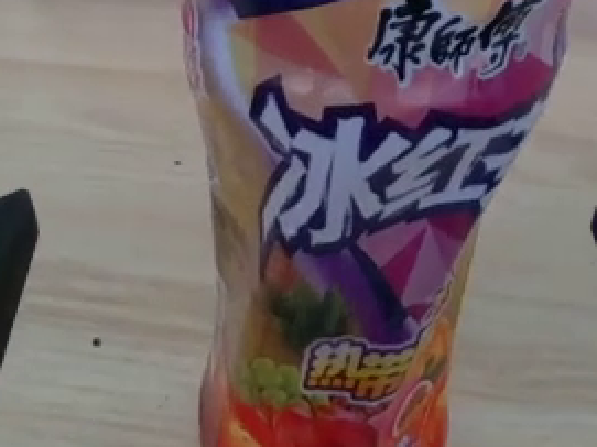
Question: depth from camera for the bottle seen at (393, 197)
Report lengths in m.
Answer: 0.102 meters

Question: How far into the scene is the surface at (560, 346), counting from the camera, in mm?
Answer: 250 millimeters

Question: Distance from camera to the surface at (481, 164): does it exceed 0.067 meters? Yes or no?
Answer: Yes

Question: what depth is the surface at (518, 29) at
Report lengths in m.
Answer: 0.090 meters

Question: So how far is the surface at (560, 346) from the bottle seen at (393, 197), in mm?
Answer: 173 millimeters

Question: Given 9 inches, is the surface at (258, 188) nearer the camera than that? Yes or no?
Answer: Yes

